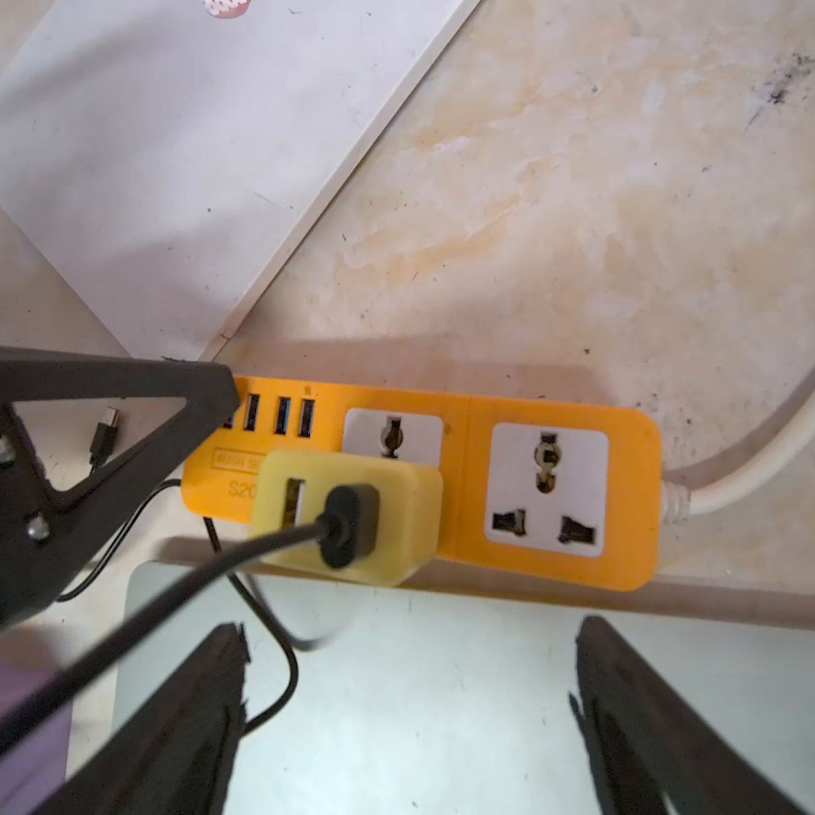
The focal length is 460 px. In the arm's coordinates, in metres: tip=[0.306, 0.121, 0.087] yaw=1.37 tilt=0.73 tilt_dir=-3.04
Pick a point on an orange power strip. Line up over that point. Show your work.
Orange power strip: at (460, 486)
Going straight down, the gripper lands at: (455, 605)
Offset right in the image ≈ 0.005 m
Offset up in the image ≈ 0.036 m
Image right, in the arm's axes = (cos(yaw), sin(yaw)) = (cos(1.37), sin(1.37)) = (0.199, 0.980)
Image up, in the arm's axes = (-sin(yaw), cos(yaw)) = (-0.980, 0.199)
Move = offset right × image right + offset up × image up = 0.005 × (0.199, 0.980) + 0.036 × (-0.980, 0.199) = (-0.034, 0.012) m
New position = tip + move = (0.306, 0.121) + (-0.034, 0.012) = (0.272, 0.133) m
Distance to move = √((-0.034)² + 0.012²) = 0.036 m
Already lined up (within 0.02 m)? 0.036 ≥ 0.02, so no
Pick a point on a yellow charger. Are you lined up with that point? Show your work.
Yellow charger: at (409, 518)
Going straight down, the gripper lands at: (455, 605)
Offset right in the image ≈ 0.001 m
Offset up in the image ≈ 0.027 m
Image right, in the arm's axes = (cos(yaw), sin(yaw)) = (cos(1.37), sin(1.37)) = (0.199, 0.980)
Image up, in the arm's axes = (-sin(yaw), cos(yaw)) = (-0.980, 0.199)
Move = offset right × image right + offset up × image up = 0.001 × (0.199, 0.980) + 0.027 × (-0.980, 0.199) = (-0.026, 0.006) m
New position = tip + move = (0.306, 0.121) + (-0.026, 0.006) = (0.280, 0.127) m
Distance to move = √((-0.026)² + 0.006²) = 0.027 m
Lined up (within 0.02 m)? 0.027 ≥ 0.02, so no
